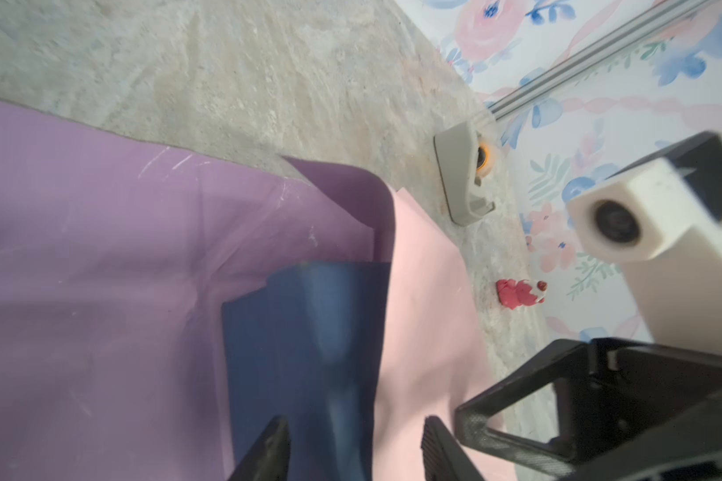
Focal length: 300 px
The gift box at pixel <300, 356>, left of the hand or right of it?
Left.
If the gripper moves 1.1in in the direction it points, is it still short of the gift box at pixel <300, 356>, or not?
No.
